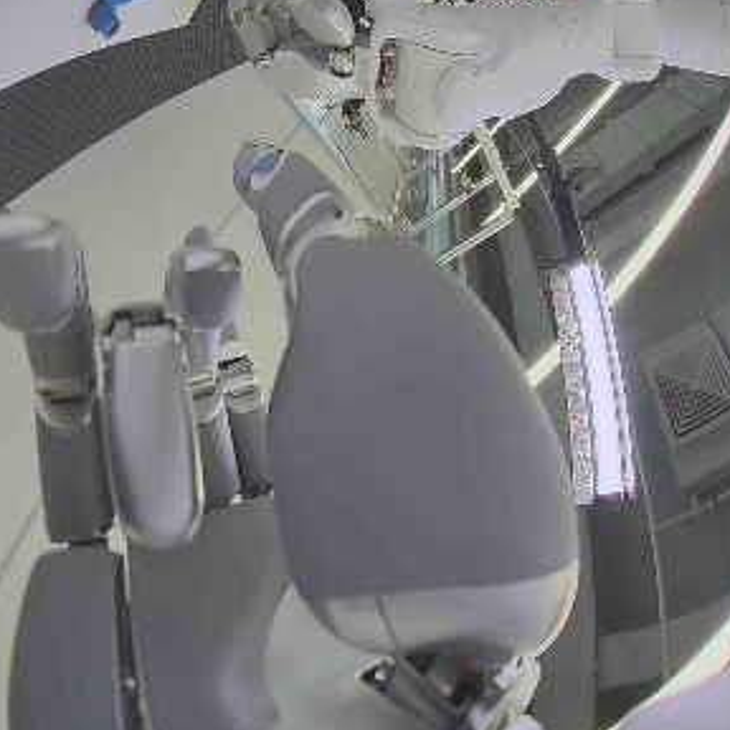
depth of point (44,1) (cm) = 9.4
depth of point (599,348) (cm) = 58.5
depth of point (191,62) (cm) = 37.7
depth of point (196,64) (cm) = 39.8
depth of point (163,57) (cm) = 29.7
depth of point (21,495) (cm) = 71.2
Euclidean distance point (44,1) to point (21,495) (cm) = 119.3
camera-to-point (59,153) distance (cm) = 24.5
